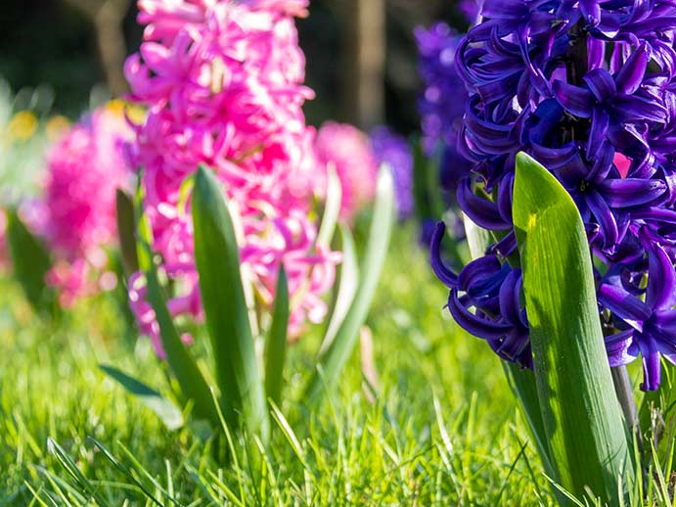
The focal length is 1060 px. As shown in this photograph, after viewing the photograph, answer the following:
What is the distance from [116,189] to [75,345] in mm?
1117

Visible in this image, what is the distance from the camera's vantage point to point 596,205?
46.8 inches

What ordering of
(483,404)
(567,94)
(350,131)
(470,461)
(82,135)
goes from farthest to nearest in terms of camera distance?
(350,131) → (82,135) → (483,404) → (470,461) → (567,94)

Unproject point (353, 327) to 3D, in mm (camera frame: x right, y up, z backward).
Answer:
(30, -139, -1987)

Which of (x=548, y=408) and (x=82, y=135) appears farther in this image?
(x=82, y=135)

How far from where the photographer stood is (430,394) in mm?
2104

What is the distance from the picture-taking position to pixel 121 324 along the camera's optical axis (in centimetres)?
346

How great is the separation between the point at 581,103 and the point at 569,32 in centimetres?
10

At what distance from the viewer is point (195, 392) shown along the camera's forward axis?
1.88 meters

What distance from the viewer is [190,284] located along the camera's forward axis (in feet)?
6.91

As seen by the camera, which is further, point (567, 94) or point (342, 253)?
point (342, 253)

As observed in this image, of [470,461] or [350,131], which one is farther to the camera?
[350,131]

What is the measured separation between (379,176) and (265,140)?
1.07 feet

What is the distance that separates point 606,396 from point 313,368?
893 millimetres

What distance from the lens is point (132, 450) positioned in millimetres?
1949

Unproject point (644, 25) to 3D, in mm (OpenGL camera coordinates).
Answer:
(347, 258, -1177)

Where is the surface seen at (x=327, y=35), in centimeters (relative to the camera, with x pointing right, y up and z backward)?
(-15, 325, -1593)

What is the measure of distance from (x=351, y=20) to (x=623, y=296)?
10.0m

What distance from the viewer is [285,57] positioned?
1989 mm

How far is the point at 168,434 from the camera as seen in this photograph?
80.4 inches

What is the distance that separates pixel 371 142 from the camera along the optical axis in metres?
6.00

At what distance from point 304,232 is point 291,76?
0.29 m

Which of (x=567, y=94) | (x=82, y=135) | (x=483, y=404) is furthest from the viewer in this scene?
(x=82, y=135)
